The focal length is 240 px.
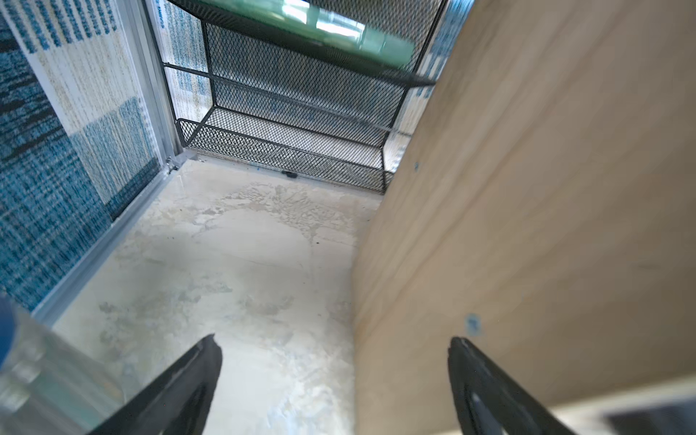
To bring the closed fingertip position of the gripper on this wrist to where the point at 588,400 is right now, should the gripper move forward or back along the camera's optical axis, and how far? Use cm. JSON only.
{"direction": "back", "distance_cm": 2.3}

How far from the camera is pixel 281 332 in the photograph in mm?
294

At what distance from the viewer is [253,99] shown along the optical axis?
1.375 ft

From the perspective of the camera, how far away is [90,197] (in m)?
0.345

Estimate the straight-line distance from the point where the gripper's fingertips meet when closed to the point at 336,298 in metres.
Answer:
0.251

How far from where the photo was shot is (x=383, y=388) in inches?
8.09

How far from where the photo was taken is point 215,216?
391 millimetres

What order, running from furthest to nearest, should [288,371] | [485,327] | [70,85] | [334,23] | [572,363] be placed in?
[70,85] → [288,371] → [334,23] → [485,327] → [572,363]

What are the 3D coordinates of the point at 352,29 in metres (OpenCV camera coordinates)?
(0.015, -0.161, 0.230)

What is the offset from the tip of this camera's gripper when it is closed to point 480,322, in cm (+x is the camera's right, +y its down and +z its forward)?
(6.7, -0.2, 1.8)

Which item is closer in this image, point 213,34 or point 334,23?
point 334,23

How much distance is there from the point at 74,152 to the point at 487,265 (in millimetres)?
461

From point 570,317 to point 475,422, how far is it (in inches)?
1.77

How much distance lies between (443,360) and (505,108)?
0.419 ft

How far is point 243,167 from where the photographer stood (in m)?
0.488

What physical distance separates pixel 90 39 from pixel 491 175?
462 mm

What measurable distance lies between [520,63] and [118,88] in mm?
485

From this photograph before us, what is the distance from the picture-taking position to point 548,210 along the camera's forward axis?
91 millimetres

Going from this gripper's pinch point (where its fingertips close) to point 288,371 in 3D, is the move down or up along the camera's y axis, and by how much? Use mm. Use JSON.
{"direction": "down", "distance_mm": 115}

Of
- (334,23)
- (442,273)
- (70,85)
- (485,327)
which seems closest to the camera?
(485,327)

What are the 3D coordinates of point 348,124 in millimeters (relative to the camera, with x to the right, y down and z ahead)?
(22, -148, 442)

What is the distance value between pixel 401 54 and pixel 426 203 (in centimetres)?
15.5

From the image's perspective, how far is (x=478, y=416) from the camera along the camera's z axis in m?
0.082

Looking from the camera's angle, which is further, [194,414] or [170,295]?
[170,295]

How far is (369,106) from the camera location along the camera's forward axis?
0.418m

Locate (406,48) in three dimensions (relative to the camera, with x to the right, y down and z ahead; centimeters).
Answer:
(6.9, -15.1, 24.1)

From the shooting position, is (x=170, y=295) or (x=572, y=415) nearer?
(x=572, y=415)
